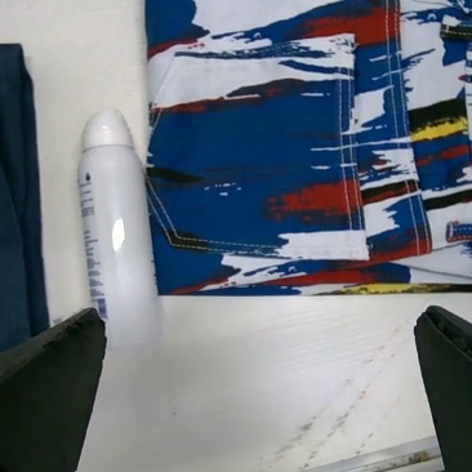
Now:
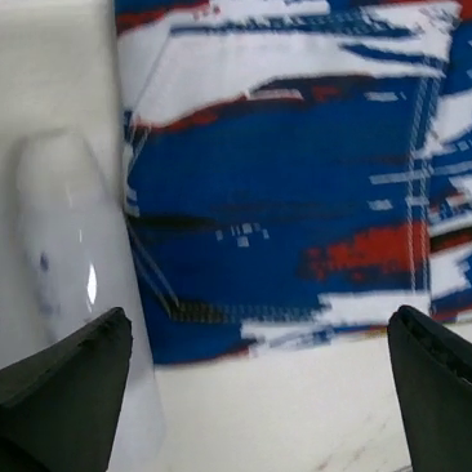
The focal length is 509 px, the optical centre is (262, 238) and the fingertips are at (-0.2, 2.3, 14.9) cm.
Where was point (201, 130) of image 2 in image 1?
[195, 117]
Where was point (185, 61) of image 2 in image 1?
[183, 72]
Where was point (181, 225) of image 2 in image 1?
[180, 179]
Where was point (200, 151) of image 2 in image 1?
[194, 129]
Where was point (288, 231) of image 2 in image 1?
[254, 185]
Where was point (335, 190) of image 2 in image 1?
[286, 156]
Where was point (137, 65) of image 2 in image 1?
[156, 75]
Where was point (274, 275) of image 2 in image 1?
[245, 217]
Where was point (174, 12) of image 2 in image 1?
[177, 45]
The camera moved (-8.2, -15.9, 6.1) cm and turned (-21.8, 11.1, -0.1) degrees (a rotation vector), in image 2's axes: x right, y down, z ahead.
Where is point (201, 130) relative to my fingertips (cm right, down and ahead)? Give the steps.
Match in image 1: (195, 117)
Lens distortion: small
Corrected for the turn = (195, 117) rotated by (21.8, -11.1, 0.1) degrees = (66, -136)
Disparity in y = -136 − 130 = -266 px
Pixels from centre = -136 − 238 = -374 px
Depth = (focal length × move down − pixels from centre × move ahead) ÷ disparity = (509 × (-15.9) − (-374) × 6.1) ÷ (-266) = (-8093.1 − (-2281.4)) ÷ (-266) = -5811.7 ÷ (-266) = 21.8 cm
Right of the camera = (x − centre x) × depth ÷ focal length = (201 − 262) × 21.8 ÷ 509 = -2.6 cm
Down from the camera = (y − centre y) × depth ÷ focal length = (130 − 238) × 21.8 ÷ 509 = -4.6 cm
From the fingertips = (right, down, depth) − fingertips = (-2.6, -4.6, 21.8) − (-0.2, 2.3, 14.9) = (-2.4, -6.9, 6.9) cm
Is that point where the fingertips would close? no
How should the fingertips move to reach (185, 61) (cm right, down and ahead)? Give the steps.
Match in image 1: (183, 72)
Lens distortion: small
Corrected for the turn = (183, 72) rotated by (21.8, -11.1, 0.1) degrees = (43, -208)
Disparity in y = -208 − 61 = -269 px
Pixels from centre = -208 − 238 = -446 px
Depth = (focal length × move down − pixels from centre × move ahead) ÷ disparity = (509 × (-15.9) − (-446) × 6.1) ÷ (-269) = (-8093.1 − (-2720.6)) ÷ (-269) = -5372.5 ÷ (-269) = 20.0 cm
Right of the camera = (x − centre x) × depth ÷ focal length = (185 − 262) × 20.0 ÷ 509 = -3.0 cm
Down from the camera = (y − centre y) × depth ÷ focal length = (61 − 238) × 20.0 ÷ 509 = -7.0 cm
From the fingertips = (right, down, depth) − fingertips = (-3.0, -7.0, 20.0) − (-0.2, 2.3, 14.9) = (-2.8, -9.3, 5.1) cm
Is that point where the fingertips would close? no
